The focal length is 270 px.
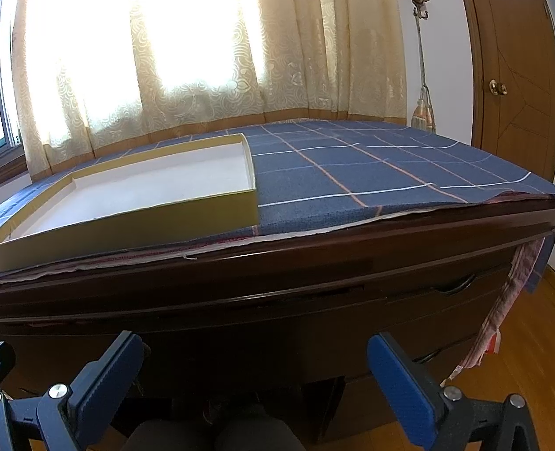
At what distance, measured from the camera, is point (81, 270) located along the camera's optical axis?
16.0 centimetres

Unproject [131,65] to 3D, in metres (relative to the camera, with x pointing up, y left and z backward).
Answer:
(0.420, 0.354, -0.527)

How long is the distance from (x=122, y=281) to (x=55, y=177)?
64.5cm

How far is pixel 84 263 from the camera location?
0.16m

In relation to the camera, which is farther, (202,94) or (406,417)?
(202,94)

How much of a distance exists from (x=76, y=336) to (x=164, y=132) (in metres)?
0.59

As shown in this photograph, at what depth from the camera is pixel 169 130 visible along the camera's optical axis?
647 millimetres

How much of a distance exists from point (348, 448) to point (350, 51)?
3.644 ft

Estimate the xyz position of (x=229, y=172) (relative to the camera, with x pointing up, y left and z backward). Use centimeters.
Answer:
(6.3, 5.6, -31.4)

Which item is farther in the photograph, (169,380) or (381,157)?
(381,157)

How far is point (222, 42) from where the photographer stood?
1.788 feet

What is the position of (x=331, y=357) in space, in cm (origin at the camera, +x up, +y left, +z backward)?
(-13.7, -5.9, -25.7)

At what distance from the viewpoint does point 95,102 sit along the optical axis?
0.55m

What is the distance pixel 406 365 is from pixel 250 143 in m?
0.45

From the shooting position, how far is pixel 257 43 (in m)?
0.56

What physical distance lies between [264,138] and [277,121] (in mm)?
209

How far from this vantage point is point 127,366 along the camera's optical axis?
8.2 centimetres

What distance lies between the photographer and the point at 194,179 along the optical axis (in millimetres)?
303

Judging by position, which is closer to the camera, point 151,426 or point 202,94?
point 151,426

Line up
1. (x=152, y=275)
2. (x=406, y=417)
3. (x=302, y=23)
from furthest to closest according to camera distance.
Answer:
(x=302, y=23) > (x=152, y=275) > (x=406, y=417)

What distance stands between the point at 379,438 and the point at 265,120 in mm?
986

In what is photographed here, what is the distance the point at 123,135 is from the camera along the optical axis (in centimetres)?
62.3

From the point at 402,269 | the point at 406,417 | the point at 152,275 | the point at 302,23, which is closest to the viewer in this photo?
the point at 406,417
